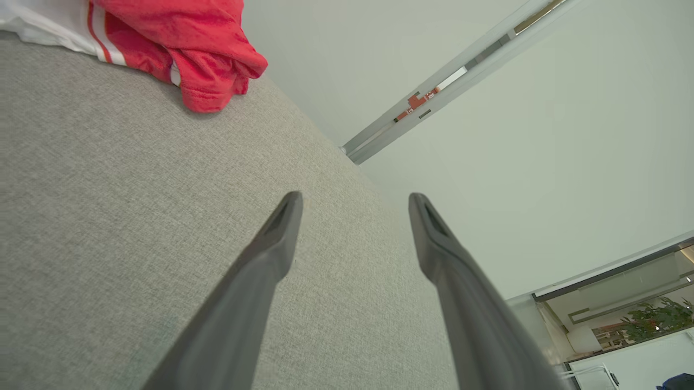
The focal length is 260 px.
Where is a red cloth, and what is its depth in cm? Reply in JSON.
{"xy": [165, 31], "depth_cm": 20.0}
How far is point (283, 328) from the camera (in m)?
0.196
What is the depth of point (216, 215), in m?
0.202
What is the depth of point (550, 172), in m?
0.782
